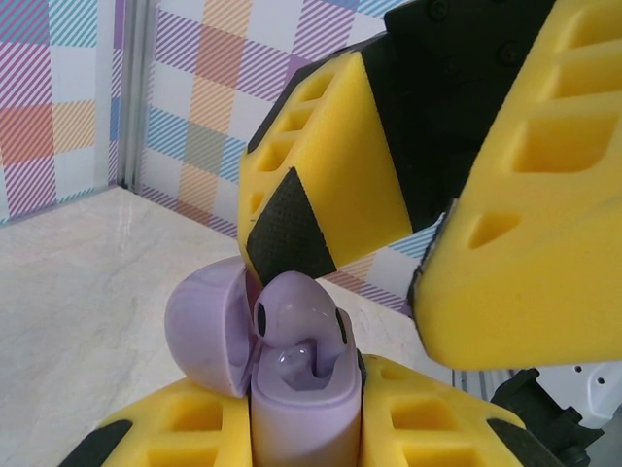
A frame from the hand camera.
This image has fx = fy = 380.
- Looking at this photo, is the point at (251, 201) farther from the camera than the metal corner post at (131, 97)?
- No
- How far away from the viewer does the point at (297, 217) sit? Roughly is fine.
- It's about 3 inches away.
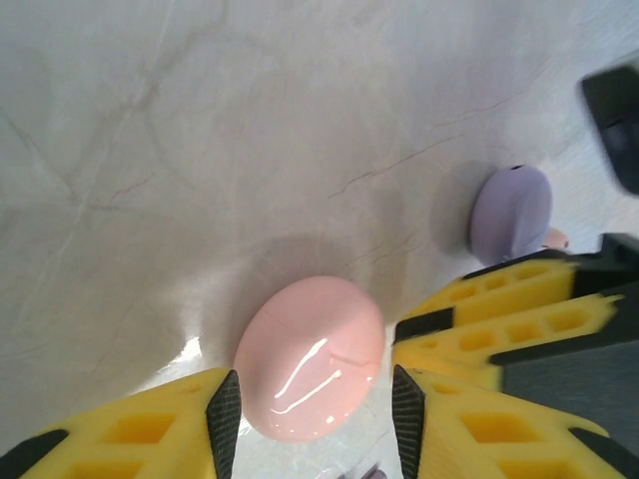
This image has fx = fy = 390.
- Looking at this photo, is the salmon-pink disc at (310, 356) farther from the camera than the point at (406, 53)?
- No
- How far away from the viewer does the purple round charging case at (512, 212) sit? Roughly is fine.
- It's about 6 inches away.
